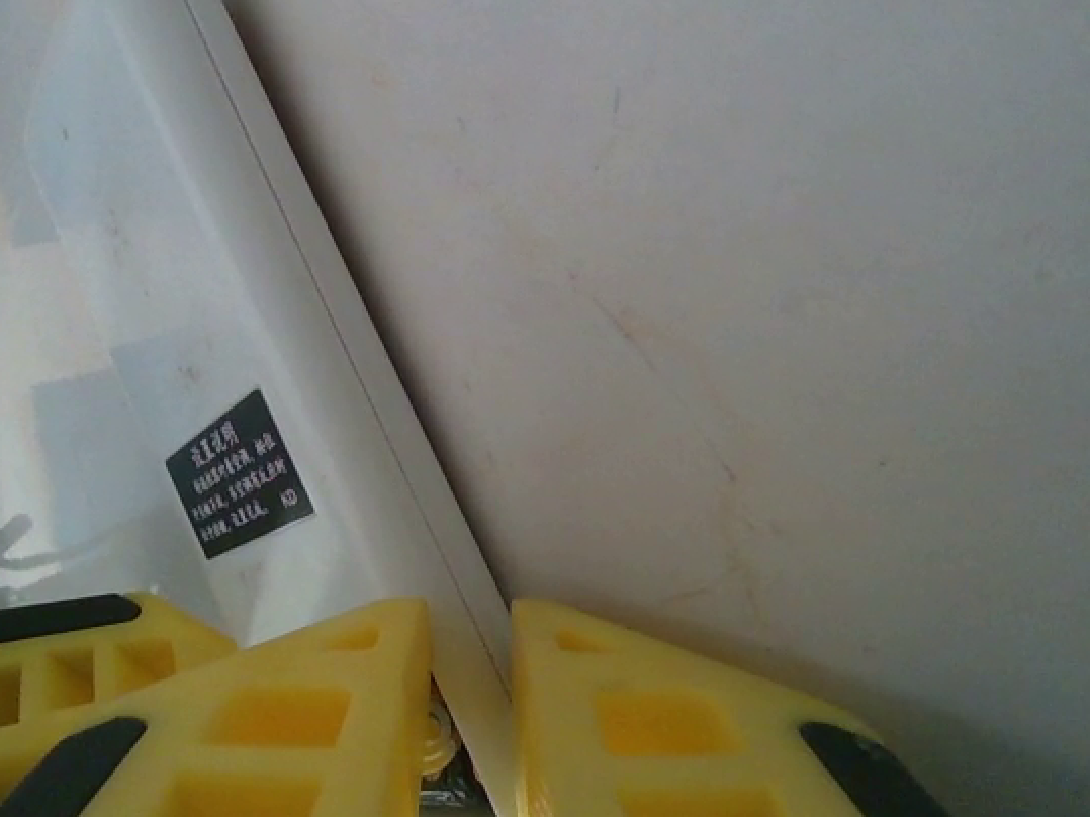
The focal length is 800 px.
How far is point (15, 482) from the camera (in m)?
0.29
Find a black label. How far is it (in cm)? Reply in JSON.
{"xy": [235, 478], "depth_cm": 11.2}
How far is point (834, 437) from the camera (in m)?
0.07
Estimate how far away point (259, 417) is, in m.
0.10
